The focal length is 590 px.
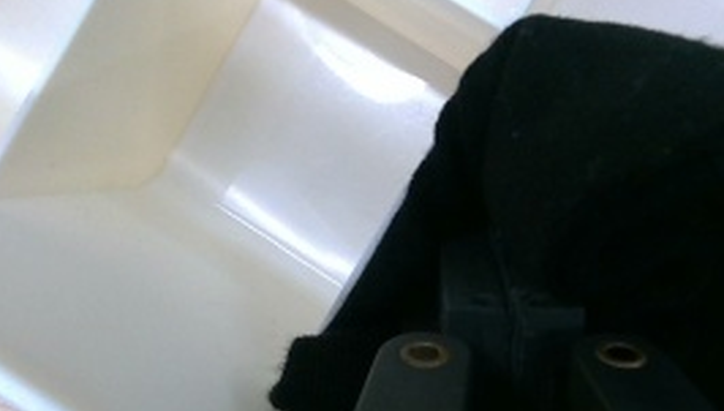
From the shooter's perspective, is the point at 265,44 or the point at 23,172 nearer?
the point at 23,172

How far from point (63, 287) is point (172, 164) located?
5.8cm

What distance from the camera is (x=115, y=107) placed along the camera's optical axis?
4.69 inches

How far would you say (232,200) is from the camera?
0.462 feet

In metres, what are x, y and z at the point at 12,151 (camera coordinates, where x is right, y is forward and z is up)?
(-0.056, 0.103, 0.009)

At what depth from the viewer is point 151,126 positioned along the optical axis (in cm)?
13.2

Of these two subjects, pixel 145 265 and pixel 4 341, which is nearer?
pixel 4 341

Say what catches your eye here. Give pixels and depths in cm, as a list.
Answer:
- tray (132,126): 12.7 cm

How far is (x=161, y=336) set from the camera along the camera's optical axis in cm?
9.0

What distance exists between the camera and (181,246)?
0.125 m

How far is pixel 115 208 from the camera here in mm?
126

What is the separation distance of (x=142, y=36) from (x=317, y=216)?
50 millimetres

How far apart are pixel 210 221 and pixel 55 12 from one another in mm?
63

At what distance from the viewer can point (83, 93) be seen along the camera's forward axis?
0.110m

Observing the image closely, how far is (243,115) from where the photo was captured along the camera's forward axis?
140 mm

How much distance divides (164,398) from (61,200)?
56mm

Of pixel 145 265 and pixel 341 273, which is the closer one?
pixel 145 265

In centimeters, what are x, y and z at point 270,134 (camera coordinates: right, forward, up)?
(-2.0, 13.9, 1.6)
